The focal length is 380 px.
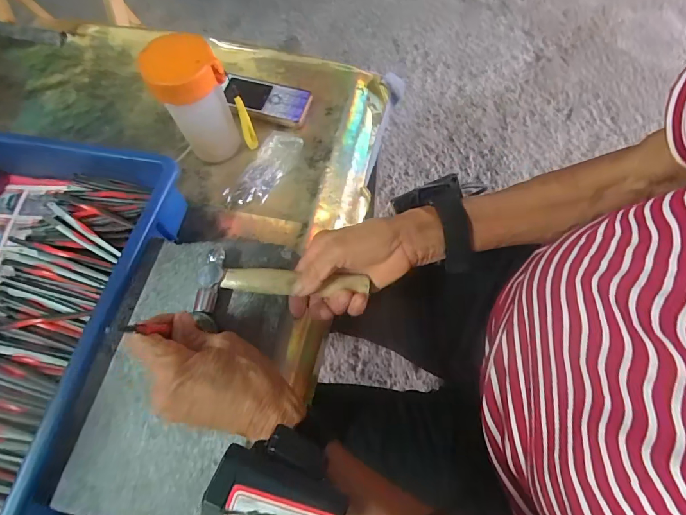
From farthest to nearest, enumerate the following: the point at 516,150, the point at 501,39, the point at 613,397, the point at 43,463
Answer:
1. the point at 501,39
2. the point at 516,150
3. the point at 43,463
4. the point at 613,397

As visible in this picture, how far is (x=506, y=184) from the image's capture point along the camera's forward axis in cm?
108.9

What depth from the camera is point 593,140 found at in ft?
3.748

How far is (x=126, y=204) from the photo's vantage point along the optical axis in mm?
407

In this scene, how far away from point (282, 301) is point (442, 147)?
3.177ft

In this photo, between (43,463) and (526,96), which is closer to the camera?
(43,463)

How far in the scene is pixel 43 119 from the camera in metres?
0.508

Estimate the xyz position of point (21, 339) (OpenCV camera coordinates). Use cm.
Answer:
(-29.5, 7.5, 35.2)

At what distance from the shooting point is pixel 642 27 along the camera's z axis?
1.315 meters

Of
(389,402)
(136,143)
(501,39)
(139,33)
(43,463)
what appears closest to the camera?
(43,463)

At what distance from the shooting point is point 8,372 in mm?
338

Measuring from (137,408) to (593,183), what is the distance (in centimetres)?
41.3

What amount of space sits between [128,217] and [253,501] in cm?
31.9

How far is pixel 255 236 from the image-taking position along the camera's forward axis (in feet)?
1.445

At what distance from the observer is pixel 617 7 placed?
137.1 cm

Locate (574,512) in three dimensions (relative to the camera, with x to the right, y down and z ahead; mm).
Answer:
(132, 145, 220)

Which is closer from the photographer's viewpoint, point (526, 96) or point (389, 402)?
point (389, 402)

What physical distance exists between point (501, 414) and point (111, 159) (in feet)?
1.473

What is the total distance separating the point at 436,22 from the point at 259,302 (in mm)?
1396

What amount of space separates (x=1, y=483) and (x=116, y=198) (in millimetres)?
270

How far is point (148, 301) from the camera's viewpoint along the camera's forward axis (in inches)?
13.60

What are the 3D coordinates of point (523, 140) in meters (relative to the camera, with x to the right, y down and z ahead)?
(0.541, -0.348, 1.149)
